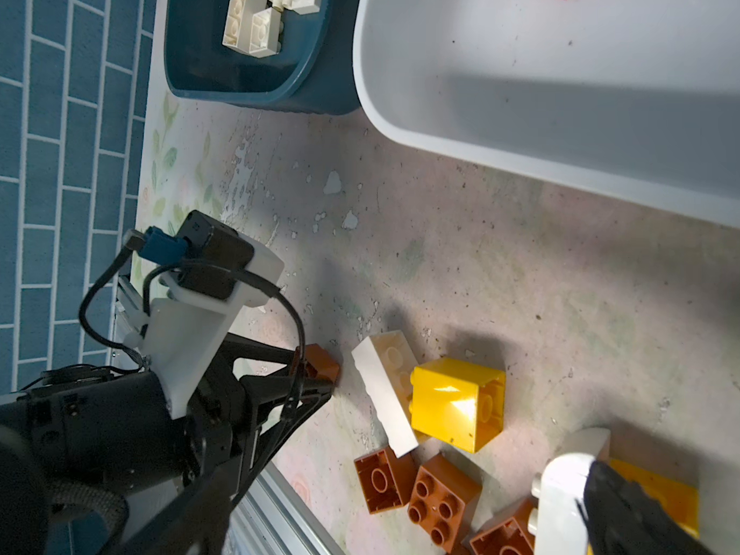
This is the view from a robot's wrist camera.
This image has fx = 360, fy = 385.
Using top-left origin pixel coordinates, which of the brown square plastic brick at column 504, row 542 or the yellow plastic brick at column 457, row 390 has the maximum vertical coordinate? the brown square plastic brick
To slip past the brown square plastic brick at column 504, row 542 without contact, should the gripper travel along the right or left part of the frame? left
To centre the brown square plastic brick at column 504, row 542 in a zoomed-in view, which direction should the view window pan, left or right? right
